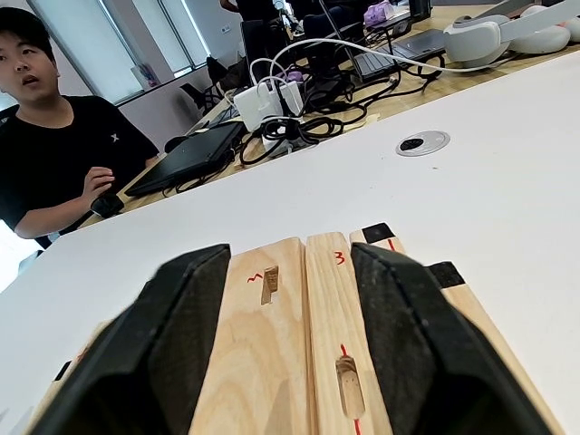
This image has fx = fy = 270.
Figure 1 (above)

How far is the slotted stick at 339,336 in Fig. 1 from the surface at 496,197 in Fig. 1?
approx. 0.180m

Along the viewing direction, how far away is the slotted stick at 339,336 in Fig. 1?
approx. 0.143m

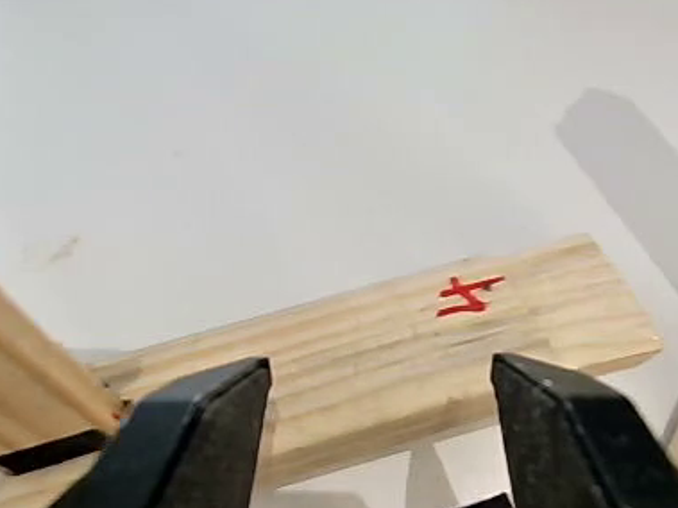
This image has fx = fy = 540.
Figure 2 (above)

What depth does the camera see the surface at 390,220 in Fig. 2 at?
approx. 0.202m

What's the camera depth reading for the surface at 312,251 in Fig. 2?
approx. 0.193m

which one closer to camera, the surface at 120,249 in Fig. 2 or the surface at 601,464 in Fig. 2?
the surface at 601,464 in Fig. 2

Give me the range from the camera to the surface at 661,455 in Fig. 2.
approx. 0.060m

